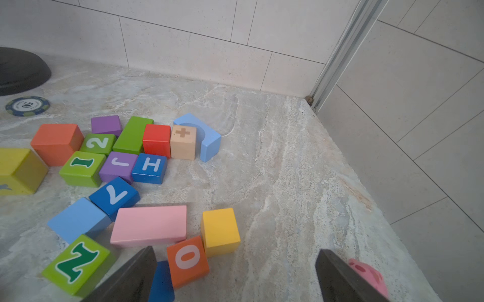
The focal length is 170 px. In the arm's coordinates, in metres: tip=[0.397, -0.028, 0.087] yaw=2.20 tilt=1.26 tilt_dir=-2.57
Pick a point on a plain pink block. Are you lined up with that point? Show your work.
Plain pink block: at (145, 225)
Spot straight below the gripper: (217, 288)
Error right in the image ≈ -0.071 m
Error up in the image ≈ 0.037 m
Image right, in the arm's axes = (cos(yaw), sin(yaw)) = (cos(2.20), sin(2.20)) = (-0.589, 0.808)
Image up, in the arm's axes = (-sin(yaw), cos(yaw)) = (-0.808, -0.589)
Move = error right * image right + error up * image up = -0.071 * (-0.589, 0.808) + 0.037 * (-0.808, -0.589) = (0.012, -0.079) m
New position = tip + move = (0.397, -0.028) + (0.012, -0.079) = (0.409, -0.107) m
Distance to move = sqrt(0.012^2 + (-0.079)^2) = 0.080 m
Lined up (within 0.02 m)? 0.080 >= 0.02, so no
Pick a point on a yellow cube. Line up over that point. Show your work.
Yellow cube: at (220, 236)
Spot straight below the gripper: (217, 288)
Error right in the image ≈ -0.004 m
Error up in the image ≈ 0.029 m
Image right, in the arm's axes = (cos(yaw), sin(yaw)) = (cos(2.20), sin(2.20)) = (-0.589, 0.808)
Image up, in the arm's axes = (-sin(yaw), cos(yaw)) = (-0.808, -0.589)
Move = error right * image right + error up * image up = -0.004 * (-0.589, 0.808) + 0.029 * (-0.808, -0.589) = (-0.021, -0.020) m
New position = tip + move = (0.397, -0.028) + (-0.021, -0.020) = (0.376, -0.048) m
Distance to move = sqrt((-0.021)^2 + (-0.020)^2) = 0.029 m
Lined up to begin with (within 0.02 m)? 0.029 >= 0.02, so no
